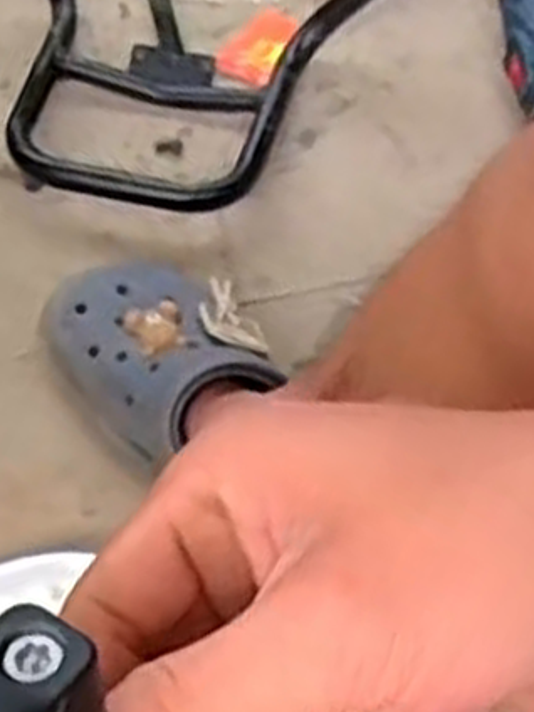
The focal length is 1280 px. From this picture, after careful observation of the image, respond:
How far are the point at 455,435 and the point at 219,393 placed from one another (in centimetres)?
48.0

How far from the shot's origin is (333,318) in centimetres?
81.5

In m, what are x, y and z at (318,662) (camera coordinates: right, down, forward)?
(0.008, 0.049, 0.203)

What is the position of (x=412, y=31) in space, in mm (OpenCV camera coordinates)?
(104, -231, 942)

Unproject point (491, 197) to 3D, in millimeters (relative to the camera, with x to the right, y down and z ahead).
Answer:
(67, -47, 387)

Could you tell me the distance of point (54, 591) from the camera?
68.6 cm

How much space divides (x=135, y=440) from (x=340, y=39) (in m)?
0.36

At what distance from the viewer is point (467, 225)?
1.329 ft

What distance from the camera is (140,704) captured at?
0.21 m

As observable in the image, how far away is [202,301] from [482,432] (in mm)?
531

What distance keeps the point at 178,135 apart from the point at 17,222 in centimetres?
12.7

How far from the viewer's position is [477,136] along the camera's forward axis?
905 millimetres

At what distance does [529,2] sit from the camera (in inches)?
35.08

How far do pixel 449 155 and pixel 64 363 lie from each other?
0.31m

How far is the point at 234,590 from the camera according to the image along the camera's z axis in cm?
24.0

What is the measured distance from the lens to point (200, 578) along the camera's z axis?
23.7cm

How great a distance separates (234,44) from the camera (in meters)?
0.93
